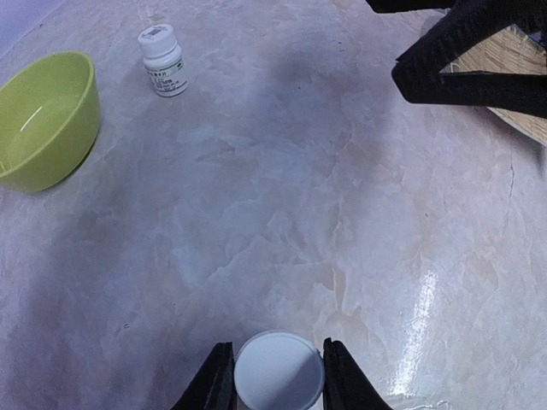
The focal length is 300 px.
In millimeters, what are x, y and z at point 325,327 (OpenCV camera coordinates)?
(26, 62, 143)

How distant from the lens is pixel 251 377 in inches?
3.22

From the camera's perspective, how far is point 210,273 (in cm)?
15.4

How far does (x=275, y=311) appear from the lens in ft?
0.48

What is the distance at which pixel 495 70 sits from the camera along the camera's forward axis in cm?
23.9

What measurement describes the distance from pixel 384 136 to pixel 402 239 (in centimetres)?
7.5

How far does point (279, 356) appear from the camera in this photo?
0.09m

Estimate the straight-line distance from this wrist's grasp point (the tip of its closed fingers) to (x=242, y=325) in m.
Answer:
0.05

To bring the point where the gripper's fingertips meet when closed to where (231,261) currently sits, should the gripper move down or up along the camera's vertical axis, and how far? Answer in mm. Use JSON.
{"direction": "up", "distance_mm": 21}

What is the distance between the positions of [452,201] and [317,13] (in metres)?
0.23

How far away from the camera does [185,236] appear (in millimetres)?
163

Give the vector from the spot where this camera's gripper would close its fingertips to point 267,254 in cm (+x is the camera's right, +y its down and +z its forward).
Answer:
(-0.5, -2.4, 6.5)

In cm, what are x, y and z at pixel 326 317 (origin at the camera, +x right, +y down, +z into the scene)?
(2.7, 5.7, 14.5)

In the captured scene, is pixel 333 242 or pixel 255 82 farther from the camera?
pixel 255 82

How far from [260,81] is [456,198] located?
0.17 metres

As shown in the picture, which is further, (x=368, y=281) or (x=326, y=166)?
(x=326, y=166)

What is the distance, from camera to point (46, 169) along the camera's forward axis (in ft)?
0.47

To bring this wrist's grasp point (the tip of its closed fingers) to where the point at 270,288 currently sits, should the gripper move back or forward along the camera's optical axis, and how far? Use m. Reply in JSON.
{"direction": "forward", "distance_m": 0.057}

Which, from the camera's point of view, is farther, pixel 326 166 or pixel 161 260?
pixel 326 166

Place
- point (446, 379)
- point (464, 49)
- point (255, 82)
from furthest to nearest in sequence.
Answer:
1. point (255, 82)
2. point (446, 379)
3. point (464, 49)

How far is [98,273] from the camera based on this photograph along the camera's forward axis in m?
0.15

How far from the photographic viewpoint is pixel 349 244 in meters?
0.16

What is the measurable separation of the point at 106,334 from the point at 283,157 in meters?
0.15

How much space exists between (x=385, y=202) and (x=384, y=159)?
3.2cm

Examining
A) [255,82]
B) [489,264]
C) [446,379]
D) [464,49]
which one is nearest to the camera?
[464,49]

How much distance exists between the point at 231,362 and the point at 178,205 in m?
0.11

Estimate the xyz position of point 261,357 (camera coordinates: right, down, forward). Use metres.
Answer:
(-0.004, 0.047, 0.085)
